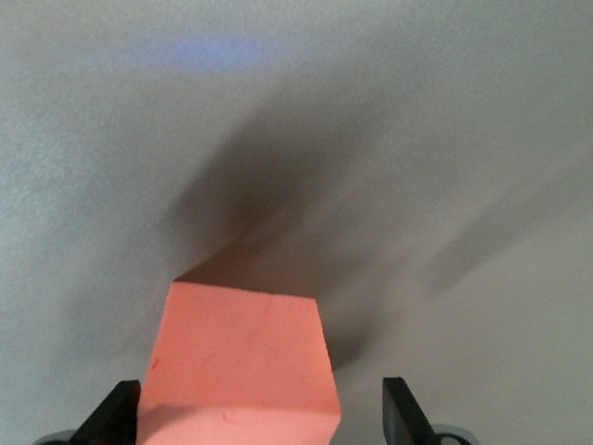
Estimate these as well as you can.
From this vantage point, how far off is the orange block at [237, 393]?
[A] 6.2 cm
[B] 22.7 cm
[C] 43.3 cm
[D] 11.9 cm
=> [D] 11.9 cm
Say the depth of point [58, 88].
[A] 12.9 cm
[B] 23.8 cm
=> [A] 12.9 cm
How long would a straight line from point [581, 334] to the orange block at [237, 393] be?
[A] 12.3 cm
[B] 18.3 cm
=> [B] 18.3 cm
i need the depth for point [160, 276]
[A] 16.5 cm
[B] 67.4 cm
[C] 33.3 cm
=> [A] 16.5 cm
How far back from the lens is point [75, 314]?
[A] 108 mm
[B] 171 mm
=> [B] 171 mm
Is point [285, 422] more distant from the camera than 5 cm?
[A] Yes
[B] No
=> [A] Yes
